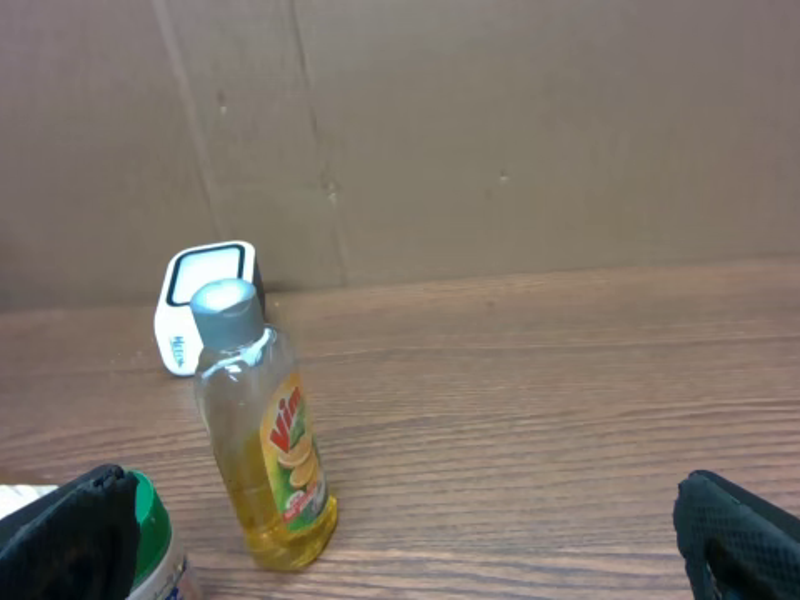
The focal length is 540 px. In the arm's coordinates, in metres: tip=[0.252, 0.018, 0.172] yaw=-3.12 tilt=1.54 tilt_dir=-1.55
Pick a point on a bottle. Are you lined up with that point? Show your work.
Bottle: pixel (265, 424)
Where the gripper would land, going straight down: below the picture
Error right in the picture ≈ -0.087 m
Error up in the picture ≈ 0.140 m
Picture right, in the arm's axes = (cos(yaw), sin(yaw)) = (cos(-3.12), sin(-3.12)) = (-1.000, -0.022)
Picture up, in the arm's axes = (-sin(yaw), cos(yaw)) = (0.022, -1.000)
Move = error right · picture right + error up · picture up = -0.087 · (-1.000, -0.022) + 0.140 · (0.022, -1.000) = (0.090, -0.138) m
Goal = tip + move = (0.252, 0.018) + (0.090, -0.138) = (0.342, -0.120) m
Distance to move = √(0.090² + (-0.138)²) = 0.165 m
Lined up (within 0.02 m)? 0.165 ≥ 0.02, so no
